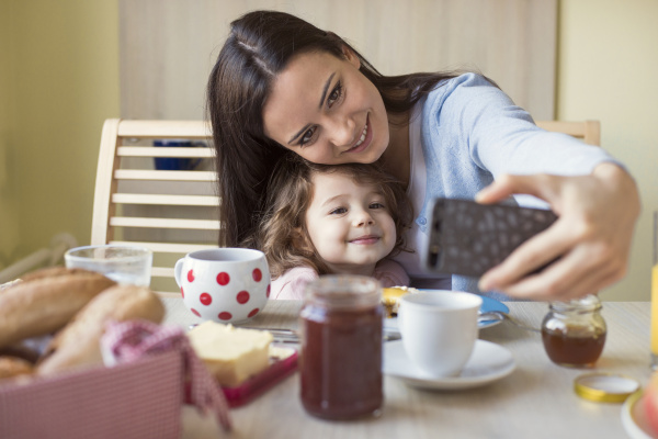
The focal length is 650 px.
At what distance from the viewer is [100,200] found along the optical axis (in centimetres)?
181

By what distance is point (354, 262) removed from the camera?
4.46 feet

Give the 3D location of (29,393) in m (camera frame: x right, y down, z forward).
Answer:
(-0.21, 0.12, 0.45)

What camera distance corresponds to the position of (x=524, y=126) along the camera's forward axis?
0.99 meters

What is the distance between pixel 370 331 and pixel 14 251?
224cm

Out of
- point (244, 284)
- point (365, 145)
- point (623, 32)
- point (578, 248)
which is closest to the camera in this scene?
point (578, 248)

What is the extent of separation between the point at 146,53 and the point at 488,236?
2.09 meters

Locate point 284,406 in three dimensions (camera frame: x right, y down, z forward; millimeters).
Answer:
(-43, 181, 629)

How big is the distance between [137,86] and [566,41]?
1585mm

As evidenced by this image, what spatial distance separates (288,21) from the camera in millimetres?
1363

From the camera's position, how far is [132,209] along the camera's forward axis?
96.9 inches

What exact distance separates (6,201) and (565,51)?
214 cm

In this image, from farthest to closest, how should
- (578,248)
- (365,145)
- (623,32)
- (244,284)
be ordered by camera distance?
(623,32) > (365,145) > (244,284) > (578,248)

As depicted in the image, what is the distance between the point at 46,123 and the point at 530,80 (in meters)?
1.82

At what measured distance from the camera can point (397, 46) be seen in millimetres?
2395

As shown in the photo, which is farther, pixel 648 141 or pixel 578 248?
pixel 648 141

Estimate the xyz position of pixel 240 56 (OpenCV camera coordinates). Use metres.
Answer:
(-0.19, -0.34, 1.36)

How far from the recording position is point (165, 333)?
0.51m

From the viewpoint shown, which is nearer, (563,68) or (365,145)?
(365,145)

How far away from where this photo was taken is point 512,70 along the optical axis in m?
2.38

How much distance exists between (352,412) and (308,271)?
2.63ft

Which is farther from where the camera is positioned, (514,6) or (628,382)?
(514,6)

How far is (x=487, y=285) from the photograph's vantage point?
0.59 meters
